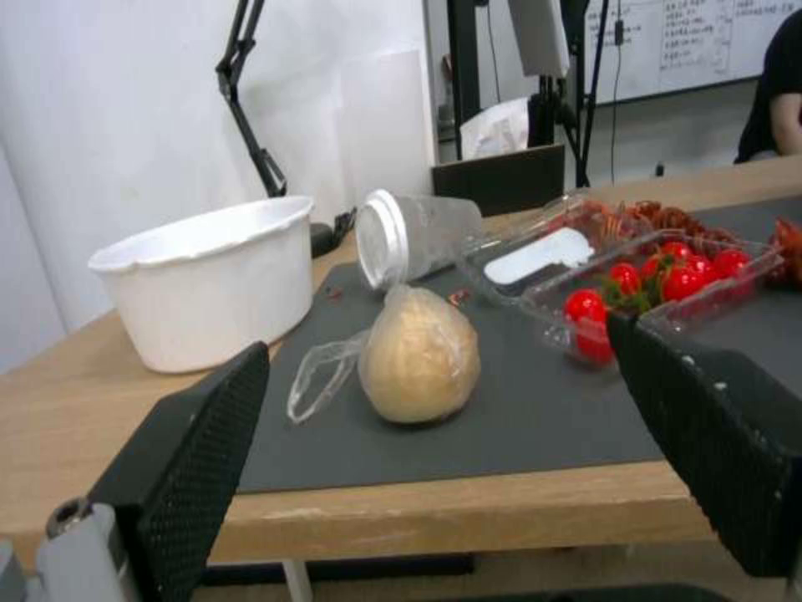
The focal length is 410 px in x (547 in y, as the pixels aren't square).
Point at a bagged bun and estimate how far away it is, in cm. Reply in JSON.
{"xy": [418, 358], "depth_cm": 25.4}
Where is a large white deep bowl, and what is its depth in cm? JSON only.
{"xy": [213, 283], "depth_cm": 36.2}
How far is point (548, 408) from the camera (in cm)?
26.4
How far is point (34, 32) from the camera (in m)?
0.782
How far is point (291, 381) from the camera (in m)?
0.347
